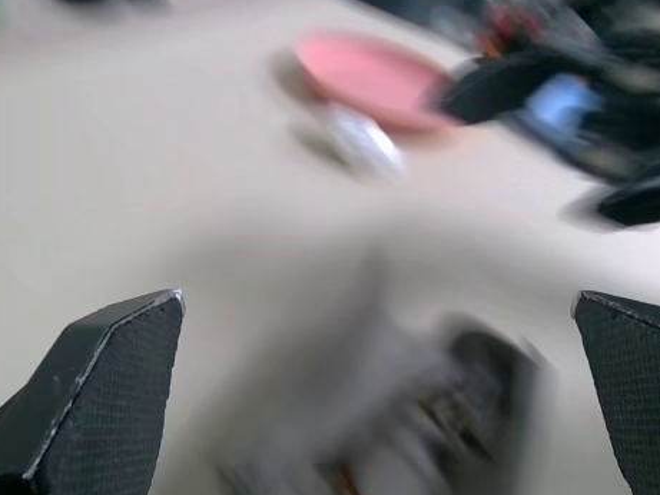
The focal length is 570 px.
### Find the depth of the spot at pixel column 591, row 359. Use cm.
Approx. 9.7 centimetres

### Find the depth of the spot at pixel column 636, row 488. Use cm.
Approx. 8.2 centimetres

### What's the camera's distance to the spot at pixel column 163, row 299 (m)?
Approx. 0.095 metres

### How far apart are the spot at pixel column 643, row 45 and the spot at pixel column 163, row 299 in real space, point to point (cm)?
Approx. 22.1 centimetres

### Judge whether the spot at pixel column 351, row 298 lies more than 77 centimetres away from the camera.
Nope

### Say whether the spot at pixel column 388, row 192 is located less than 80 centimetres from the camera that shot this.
Yep

